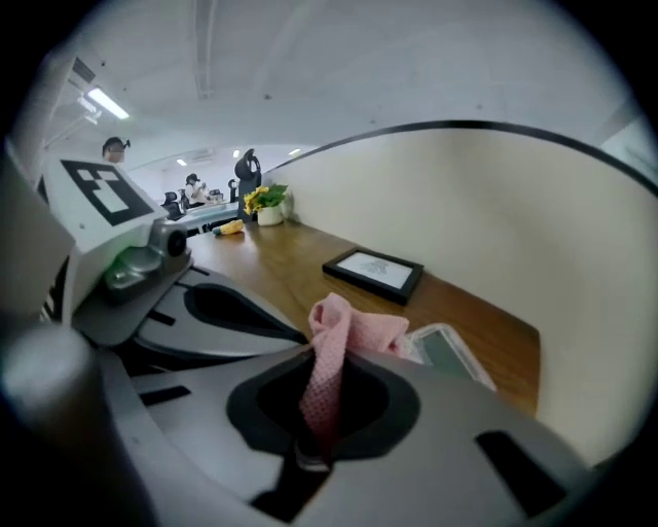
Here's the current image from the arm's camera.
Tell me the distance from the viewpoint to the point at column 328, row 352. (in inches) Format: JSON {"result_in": 3}
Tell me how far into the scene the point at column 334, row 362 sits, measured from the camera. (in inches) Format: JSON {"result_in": 3}
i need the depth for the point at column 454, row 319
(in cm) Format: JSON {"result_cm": 17}
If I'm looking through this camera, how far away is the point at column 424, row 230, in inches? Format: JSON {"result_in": 10}
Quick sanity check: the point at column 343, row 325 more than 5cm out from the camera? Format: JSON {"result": true}
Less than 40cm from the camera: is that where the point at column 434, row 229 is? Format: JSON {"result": true}
